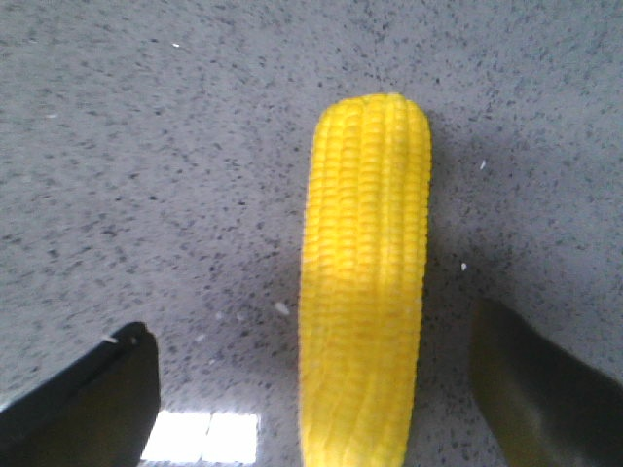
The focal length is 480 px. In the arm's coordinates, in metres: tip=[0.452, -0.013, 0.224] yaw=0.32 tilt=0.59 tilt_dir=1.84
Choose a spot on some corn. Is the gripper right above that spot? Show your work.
Corn: at (366, 216)
Where the gripper would land: (314, 347)
Gap right in the image ≈ 0.022 m
Gap up in the image ≈ 0.050 m
Image right, in the arm's axes = (cos(yaw), sin(yaw)) = (cos(0.32), sin(0.32)) = (0.949, 0.315)
Image up, in the arm's axes = (-sin(yaw), cos(yaw)) = (-0.315, 0.949)
Move = gap right × image right + gap up × image up = 0.022 × (0.949, 0.315) + 0.050 × (-0.315, 0.949) = (0.005, 0.054) m
New position = tip + move = (0.452, -0.013) + (0.005, 0.054) = (0.457, 0.041) m
Length of the move = √(0.005² + 0.054²) = 0.054 m
Lined up (within 0.02 m)? 0.054 ≥ 0.02, so no
